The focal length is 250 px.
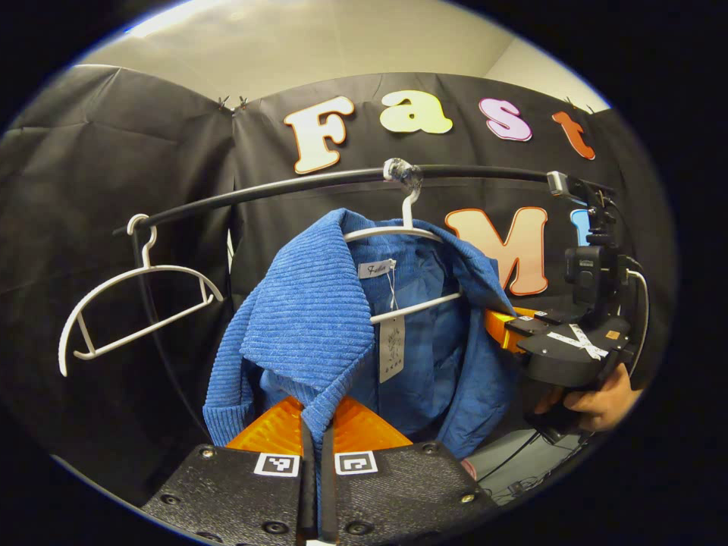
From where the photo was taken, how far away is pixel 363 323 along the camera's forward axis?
0.116 m

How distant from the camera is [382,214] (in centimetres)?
73.8

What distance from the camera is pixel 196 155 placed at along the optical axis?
0.581 metres

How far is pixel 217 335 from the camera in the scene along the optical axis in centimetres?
73.7

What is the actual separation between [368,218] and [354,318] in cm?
67.1

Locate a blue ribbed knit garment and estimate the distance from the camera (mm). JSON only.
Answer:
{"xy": [316, 326], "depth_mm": 113}

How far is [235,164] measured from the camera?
816mm

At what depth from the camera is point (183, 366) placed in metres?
0.566

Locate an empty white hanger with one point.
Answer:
(134, 303)

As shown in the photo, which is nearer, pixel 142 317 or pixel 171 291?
pixel 142 317

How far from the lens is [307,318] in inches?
4.55

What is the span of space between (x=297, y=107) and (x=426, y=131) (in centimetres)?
52.7

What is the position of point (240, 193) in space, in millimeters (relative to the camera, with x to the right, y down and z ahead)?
(-138, -107, 241)

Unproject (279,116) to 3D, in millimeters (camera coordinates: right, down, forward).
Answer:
(-306, -740, 760)

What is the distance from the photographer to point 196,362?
2.071ft

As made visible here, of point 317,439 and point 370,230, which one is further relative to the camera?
point 370,230

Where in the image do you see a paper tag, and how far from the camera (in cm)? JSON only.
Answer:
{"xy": [391, 349], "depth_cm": 27.2}

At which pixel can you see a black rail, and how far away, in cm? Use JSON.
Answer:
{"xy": [286, 189], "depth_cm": 24.8}

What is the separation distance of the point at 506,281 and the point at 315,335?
0.699 m

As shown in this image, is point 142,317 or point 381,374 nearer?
point 381,374

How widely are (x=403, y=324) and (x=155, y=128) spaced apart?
840mm
